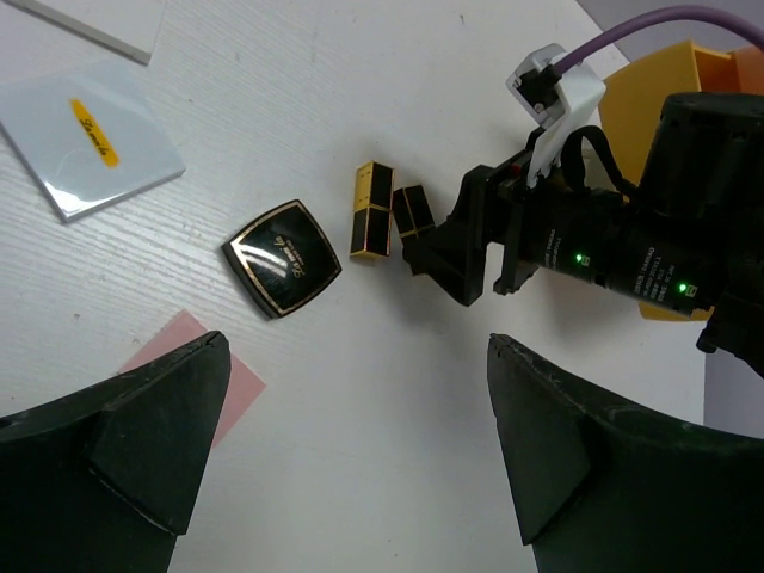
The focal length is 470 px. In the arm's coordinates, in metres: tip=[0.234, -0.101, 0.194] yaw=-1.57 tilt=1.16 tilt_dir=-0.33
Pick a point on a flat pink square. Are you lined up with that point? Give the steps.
Flat pink square: at (245, 373)
Spot straight below the gripper: (192, 356)
Offset right in the image ≈ 0.032 m
Offset up in the image ≈ -0.010 m
Image right, in the arm's axes = (cos(yaw), sin(yaw)) = (cos(-1.57), sin(-1.57)) = (0.001, -1.000)
Image up, in the arm's axes = (-sin(yaw), cos(yaw)) = (1.000, 0.001)
Move = offset right · image right + offset up · image up = 0.032 · (0.001, -1.000) + (-0.010) · (1.000, 0.001) = (-0.010, -0.032) m
Target = tip + move = (0.234, -0.101) + (-0.010, -0.032) = (0.224, -0.133) m
Distance to move = √((-0.010)² + (-0.032)²) = 0.034 m
Lined up (within 0.02 m)? 0.034 ≥ 0.02, so no
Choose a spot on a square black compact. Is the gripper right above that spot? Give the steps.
Square black compact: at (283, 258)
Spot straight below the gripper: (192, 356)
Offset right in the image ≈ 0.050 m
Offset up in the image ≈ 0.066 m
Image right, in the arm's axes = (cos(yaw), sin(yaw)) = (cos(-1.57), sin(-1.57)) = (0.001, -1.000)
Image up, in the arm's axes = (-sin(yaw), cos(yaw)) = (1.000, 0.001)
Move = offset right · image right + offset up · image up = 0.050 · (0.001, -1.000) + 0.066 · (1.000, 0.001) = (0.066, -0.050) m
Target = tip + move = (0.234, -0.101) + (0.066, -0.050) = (0.300, -0.151) m
Distance to move = √(0.066² + (-0.050)²) = 0.083 m
Lined up (within 0.02 m)? 0.083 ≥ 0.02, so no
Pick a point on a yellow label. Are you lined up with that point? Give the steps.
Yellow label: at (92, 135)
Spot straight below the gripper: (192, 356)
Offset right in the image ≈ -0.067 m
Offset up in the image ≈ 0.125 m
Image right, in the arm's axes = (cos(yaw), sin(yaw)) = (cos(-1.57), sin(-1.57)) = (0.001, -1.000)
Image up, in the arm's axes = (-sin(yaw), cos(yaw)) = (1.000, 0.001)
Move = offset right · image right + offset up · image up = -0.067 · (0.001, -1.000) + 0.125 · (1.000, 0.001) = (0.125, 0.067) m
Target = tip + move = (0.234, -0.101) + (0.125, 0.067) = (0.359, -0.034) m
Distance to move = √(0.125² + 0.067²) = 0.142 m
Lined up (within 0.02 m)? 0.142 ≥ 0.02, so no
